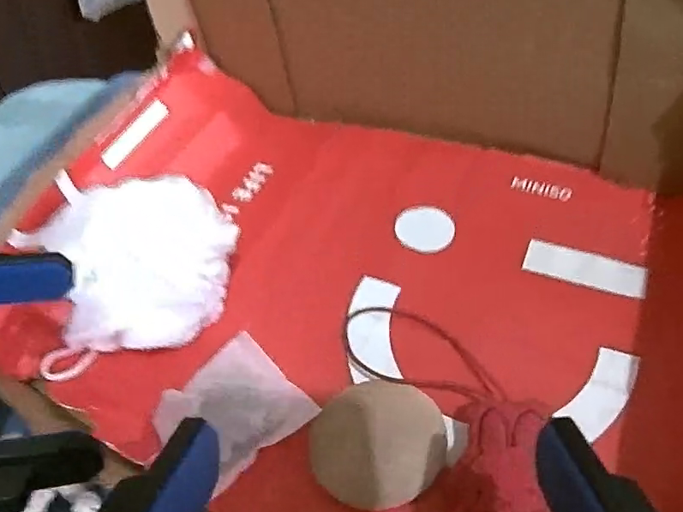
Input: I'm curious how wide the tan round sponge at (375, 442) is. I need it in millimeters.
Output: 53 millimeters.
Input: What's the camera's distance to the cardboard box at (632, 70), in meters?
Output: 0.228 meters.
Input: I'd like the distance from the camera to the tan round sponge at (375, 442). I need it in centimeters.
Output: 19.7 centimeters.
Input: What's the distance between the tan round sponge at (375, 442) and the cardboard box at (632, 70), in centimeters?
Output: 21.7 centimeters.
